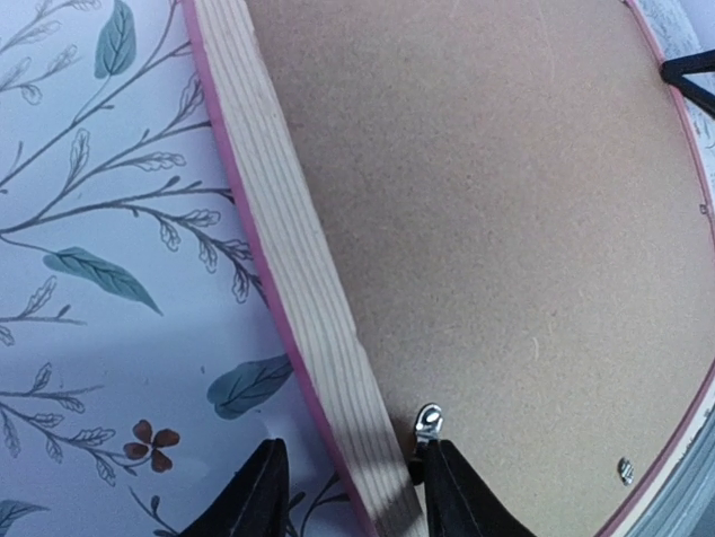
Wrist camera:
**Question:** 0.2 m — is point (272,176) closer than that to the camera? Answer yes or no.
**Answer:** Yes

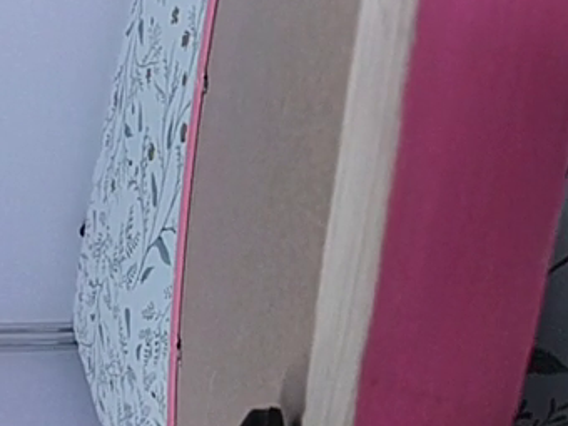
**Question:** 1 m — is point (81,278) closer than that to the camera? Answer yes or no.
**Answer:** Yes

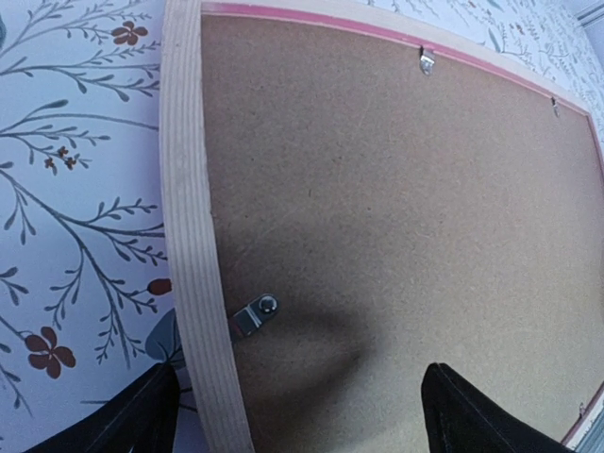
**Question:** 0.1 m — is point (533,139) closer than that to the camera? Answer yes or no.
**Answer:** No

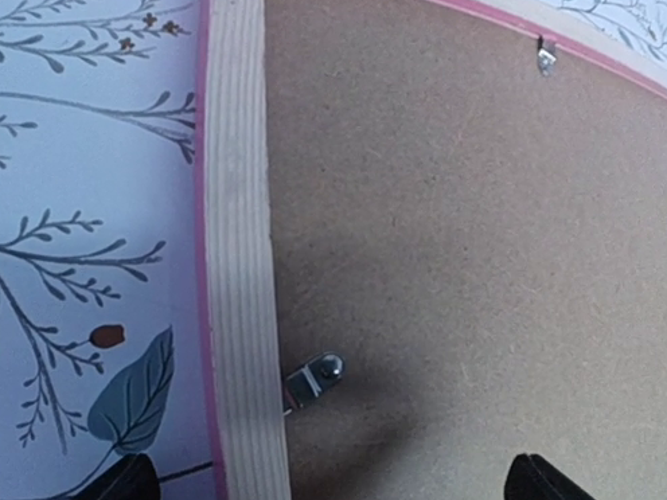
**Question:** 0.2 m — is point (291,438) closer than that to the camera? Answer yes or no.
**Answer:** Yes

